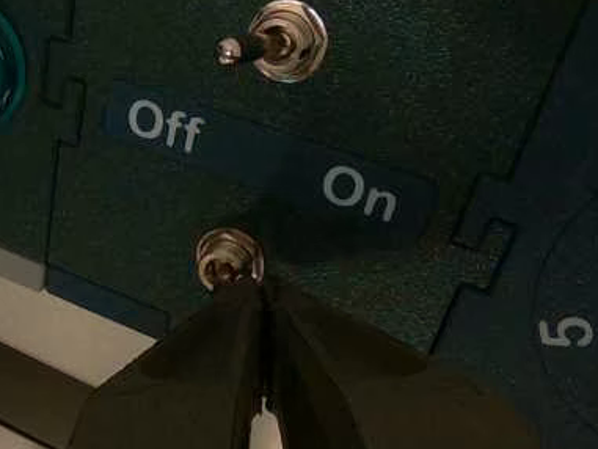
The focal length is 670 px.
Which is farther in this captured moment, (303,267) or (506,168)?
(303,267)

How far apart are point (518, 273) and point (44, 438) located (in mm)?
401

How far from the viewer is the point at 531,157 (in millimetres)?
134

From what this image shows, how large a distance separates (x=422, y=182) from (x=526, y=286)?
3.1 cm

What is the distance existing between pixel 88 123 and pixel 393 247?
0.248 ft

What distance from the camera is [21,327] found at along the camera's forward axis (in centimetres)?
30.4

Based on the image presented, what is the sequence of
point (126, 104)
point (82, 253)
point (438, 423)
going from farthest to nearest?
point (82, 253), point (126, 104), point (438, 423)

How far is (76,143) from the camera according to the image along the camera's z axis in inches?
6.17

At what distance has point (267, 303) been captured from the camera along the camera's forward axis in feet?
0.425

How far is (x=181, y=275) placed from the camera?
0.545 feet

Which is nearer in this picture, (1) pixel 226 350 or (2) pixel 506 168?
(1) pixel 226 350

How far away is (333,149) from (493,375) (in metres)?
0.062

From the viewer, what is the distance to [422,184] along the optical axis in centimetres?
14.1

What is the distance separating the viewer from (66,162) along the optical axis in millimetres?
160

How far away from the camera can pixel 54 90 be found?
152 millimetres

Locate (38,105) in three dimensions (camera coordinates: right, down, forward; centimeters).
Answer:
(-6.3, -2.9, 15.4)

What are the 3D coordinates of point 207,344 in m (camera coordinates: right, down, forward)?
(-0.014, 0.018, 0.102)

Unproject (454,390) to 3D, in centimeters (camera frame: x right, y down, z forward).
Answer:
(1.9, 2.1, 8.8)

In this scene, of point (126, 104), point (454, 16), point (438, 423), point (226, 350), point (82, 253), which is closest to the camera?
point (438, 423)

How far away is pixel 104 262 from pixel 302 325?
0.258 feet

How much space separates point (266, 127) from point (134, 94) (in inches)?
1.24

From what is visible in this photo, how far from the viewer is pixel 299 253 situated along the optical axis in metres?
0.155

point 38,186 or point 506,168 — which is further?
point 38,186
